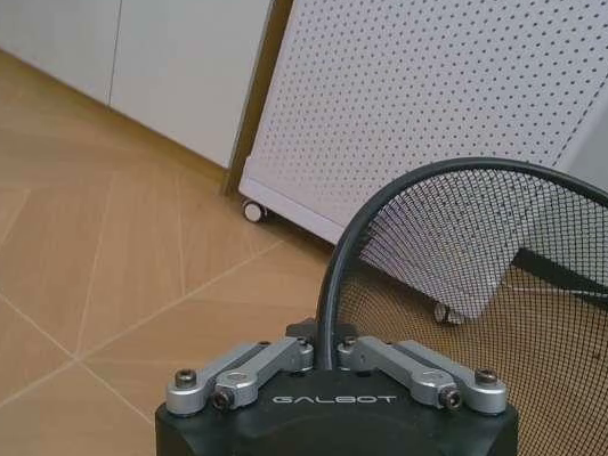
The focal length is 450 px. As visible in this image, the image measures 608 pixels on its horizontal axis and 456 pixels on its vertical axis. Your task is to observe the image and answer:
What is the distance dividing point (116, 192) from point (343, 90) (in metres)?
0.517

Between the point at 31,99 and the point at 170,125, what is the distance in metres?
0.482

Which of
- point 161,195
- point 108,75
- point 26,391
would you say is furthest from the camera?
point 108,75

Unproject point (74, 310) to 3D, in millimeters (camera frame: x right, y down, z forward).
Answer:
(-327, 118, 633)

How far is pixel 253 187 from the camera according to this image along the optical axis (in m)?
0.961

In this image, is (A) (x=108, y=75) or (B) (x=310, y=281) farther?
(A) (x=108, y=75)

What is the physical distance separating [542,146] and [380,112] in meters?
0.264

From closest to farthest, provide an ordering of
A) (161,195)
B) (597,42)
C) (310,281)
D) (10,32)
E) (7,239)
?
(597,42) → (7,239) → (310,281) → (161,195) → (10,32)

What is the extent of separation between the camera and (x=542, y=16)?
25.40 inches

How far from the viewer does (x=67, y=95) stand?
130.3 cm

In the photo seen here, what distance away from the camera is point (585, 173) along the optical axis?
1.149 meters

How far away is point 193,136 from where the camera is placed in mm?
1029

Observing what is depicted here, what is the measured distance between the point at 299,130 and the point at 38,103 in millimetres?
816

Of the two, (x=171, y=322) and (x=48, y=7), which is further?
(x=48, y=7)

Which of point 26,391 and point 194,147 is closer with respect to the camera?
point 26,391

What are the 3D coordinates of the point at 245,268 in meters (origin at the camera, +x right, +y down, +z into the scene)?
(-0.111, 0.076, 0.850)

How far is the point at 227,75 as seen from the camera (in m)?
0.939

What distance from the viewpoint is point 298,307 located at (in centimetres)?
79.7

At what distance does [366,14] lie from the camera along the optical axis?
754mm

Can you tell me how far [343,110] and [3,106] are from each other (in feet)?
2.960

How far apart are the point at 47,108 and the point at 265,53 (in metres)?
0.687

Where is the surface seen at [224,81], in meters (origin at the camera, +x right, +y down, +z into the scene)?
(-0.170, -0.311, 0.948)

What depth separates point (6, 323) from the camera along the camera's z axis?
0.579 meters
